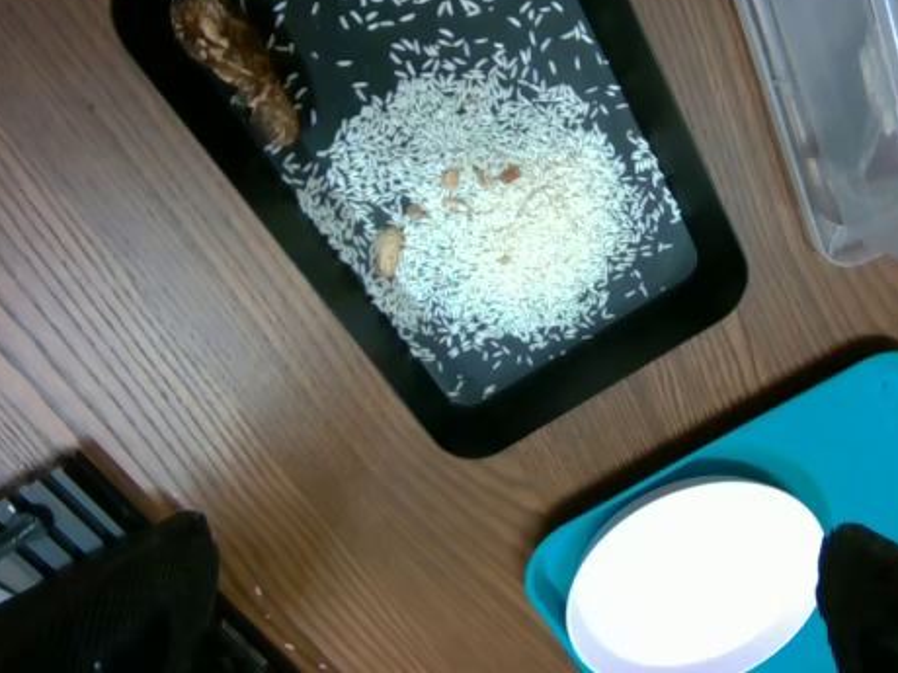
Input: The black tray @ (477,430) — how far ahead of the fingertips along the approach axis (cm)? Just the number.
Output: 22.9
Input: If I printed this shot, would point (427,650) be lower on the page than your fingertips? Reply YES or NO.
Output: YES
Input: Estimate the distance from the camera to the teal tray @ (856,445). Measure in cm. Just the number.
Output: 43.2
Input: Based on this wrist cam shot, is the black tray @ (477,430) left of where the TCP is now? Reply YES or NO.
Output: YES
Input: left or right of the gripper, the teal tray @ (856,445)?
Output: right
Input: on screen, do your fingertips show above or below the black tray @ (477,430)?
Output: below
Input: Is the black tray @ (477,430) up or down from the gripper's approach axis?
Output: down
